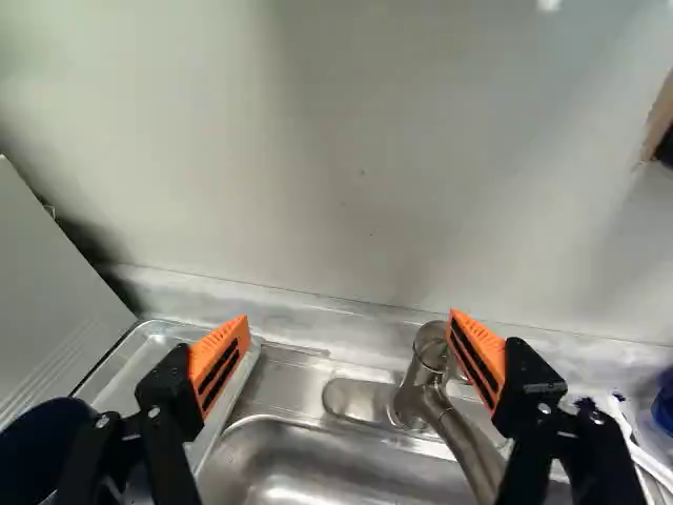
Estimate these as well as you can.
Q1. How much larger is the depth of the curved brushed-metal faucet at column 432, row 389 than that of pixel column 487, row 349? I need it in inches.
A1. Around 5.1 inches deeper.

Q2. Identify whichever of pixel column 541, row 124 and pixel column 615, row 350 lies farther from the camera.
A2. Looks like pixel column 615, row 350.

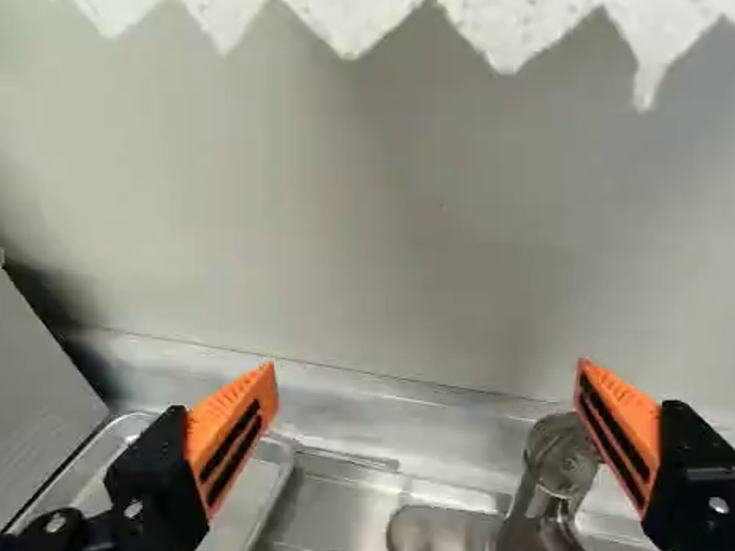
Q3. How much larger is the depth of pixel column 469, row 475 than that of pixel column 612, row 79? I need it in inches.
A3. Around 7.9 inches deeper.

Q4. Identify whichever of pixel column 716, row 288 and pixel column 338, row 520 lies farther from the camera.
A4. Looks like pixel column 338, row 520.

